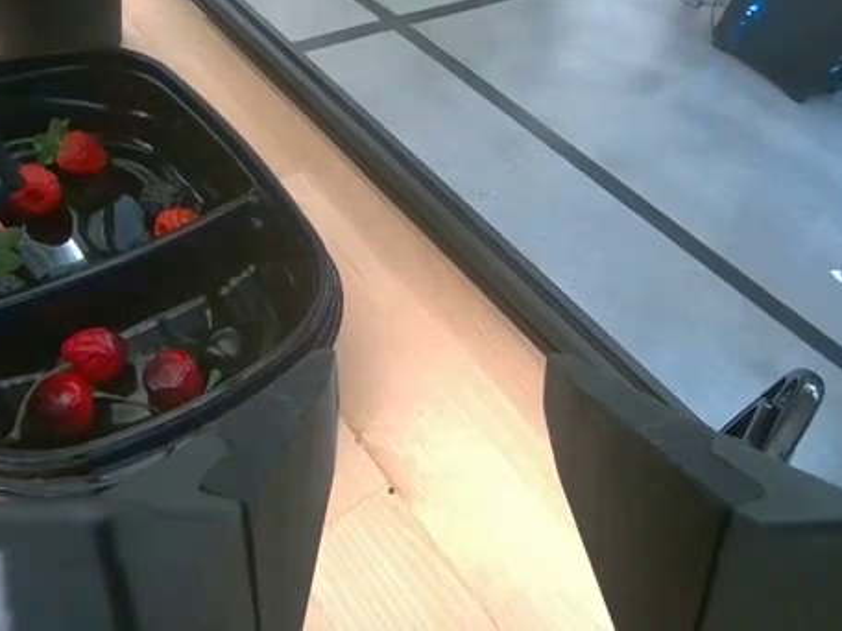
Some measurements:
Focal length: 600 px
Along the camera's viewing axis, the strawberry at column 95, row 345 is 23.9 centimeters out.
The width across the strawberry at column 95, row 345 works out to 2.4 centimeters.
